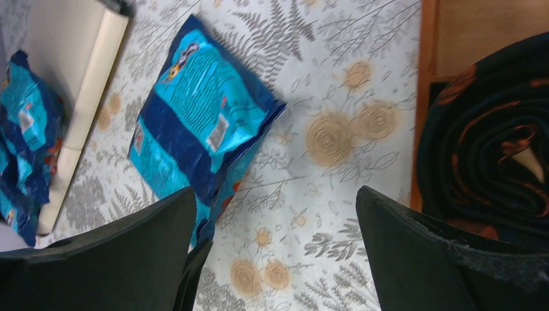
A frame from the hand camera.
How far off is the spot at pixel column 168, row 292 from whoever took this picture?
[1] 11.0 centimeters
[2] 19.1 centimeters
1
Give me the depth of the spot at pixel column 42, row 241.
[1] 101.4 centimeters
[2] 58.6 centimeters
2
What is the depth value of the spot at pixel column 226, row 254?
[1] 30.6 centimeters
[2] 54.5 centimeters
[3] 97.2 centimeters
1
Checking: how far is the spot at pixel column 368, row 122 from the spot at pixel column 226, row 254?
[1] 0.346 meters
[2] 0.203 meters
2
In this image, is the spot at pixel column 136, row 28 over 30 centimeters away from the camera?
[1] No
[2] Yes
2
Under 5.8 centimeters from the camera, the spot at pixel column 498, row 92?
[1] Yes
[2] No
2
